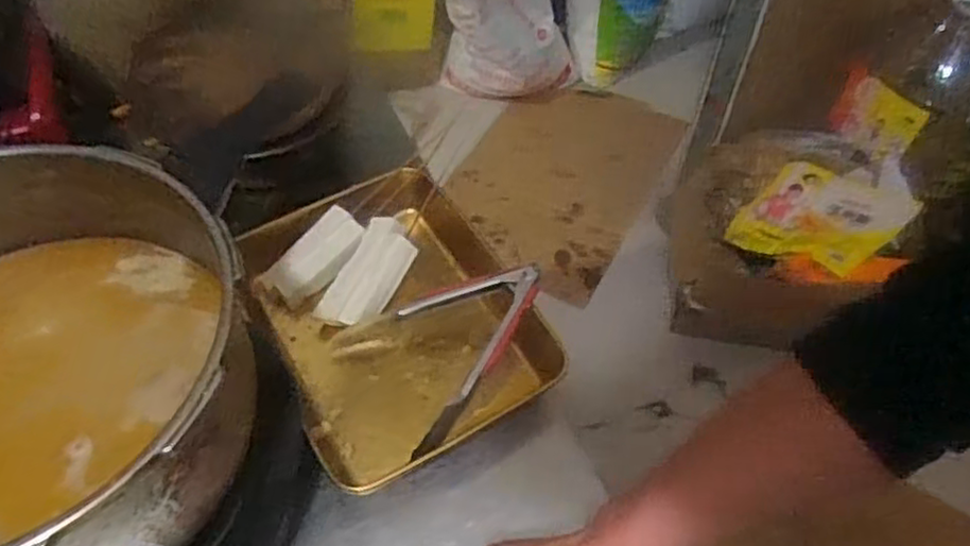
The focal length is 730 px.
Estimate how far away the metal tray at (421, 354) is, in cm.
75.8
